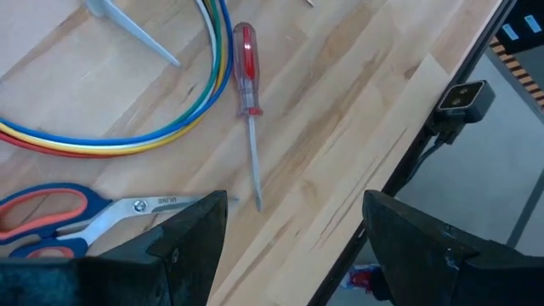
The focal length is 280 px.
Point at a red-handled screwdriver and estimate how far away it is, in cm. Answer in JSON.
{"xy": [246, 85], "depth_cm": 27.1}
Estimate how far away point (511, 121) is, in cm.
153.1
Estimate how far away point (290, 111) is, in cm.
30.4
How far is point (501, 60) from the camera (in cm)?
151.3
